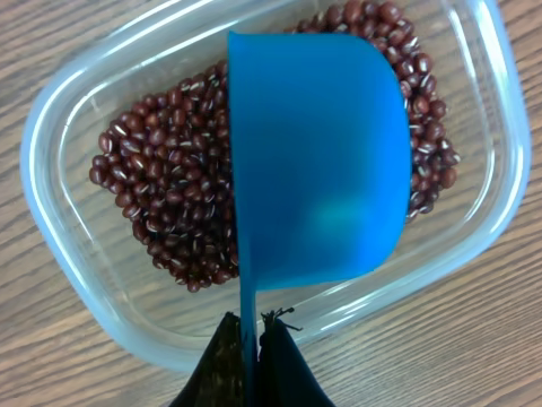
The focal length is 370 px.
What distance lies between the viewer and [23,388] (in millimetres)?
198

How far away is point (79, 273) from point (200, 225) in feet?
0.274

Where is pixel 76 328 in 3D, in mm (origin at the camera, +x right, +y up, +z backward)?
(-105, -67, -195)

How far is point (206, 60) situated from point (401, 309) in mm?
174

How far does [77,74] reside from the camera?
168 millimetres

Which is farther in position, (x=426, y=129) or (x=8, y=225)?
(x=8, y=225)

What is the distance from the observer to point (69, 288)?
18.9 cm

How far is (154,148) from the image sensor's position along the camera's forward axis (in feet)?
0.477

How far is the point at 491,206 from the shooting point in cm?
20.9

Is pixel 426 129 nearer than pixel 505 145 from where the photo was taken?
Yes

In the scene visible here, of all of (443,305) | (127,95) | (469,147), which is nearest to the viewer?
(127,95)

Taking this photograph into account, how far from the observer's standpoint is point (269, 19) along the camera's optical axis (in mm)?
172

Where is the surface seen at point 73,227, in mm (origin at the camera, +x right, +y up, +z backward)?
(-100, -12, -183)

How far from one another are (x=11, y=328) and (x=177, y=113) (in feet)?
0.492

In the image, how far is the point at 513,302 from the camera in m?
0.225

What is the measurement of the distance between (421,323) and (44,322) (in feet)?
0.700

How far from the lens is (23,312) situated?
0.620ft
